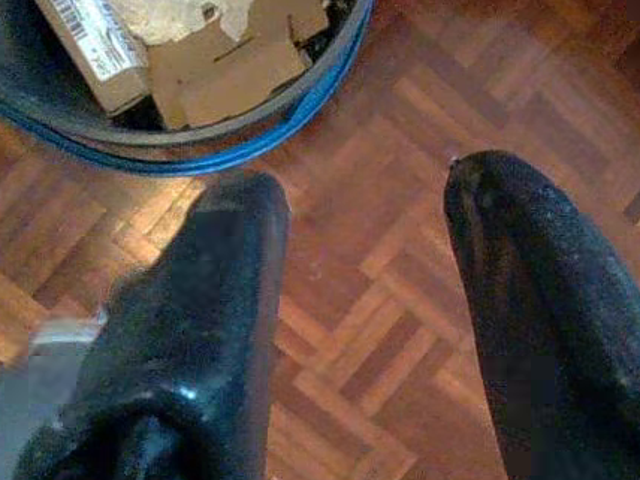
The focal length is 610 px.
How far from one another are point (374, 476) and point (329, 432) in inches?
2.79

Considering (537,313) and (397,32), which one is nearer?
(537,313)

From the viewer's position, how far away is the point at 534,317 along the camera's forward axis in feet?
0.208

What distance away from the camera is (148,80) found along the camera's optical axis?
46.3cm

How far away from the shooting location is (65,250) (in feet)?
2.152

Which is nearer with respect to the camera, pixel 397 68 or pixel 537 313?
pixel 537 313

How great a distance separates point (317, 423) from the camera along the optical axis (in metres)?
0.679

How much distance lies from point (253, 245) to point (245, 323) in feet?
0.039

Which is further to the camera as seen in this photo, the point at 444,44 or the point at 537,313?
the point at 444,44

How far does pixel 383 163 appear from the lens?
64.6 centimetres

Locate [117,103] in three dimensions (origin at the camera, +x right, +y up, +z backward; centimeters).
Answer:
(-15.2, 10.3, -45.9)

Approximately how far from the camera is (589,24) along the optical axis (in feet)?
2.053

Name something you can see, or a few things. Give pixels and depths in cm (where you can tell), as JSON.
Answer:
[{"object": "wooden parquet floor", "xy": [483, 88], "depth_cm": 63.8}, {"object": "dark round waste bin", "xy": [335, 26]}]

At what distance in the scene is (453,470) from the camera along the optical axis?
66.9cm

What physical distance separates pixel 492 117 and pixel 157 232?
1.251 ft

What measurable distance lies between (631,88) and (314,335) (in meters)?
0.446

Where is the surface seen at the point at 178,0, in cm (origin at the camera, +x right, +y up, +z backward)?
(-10.8, 18.3, -46.2)

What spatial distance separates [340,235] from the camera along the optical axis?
0.658 metres
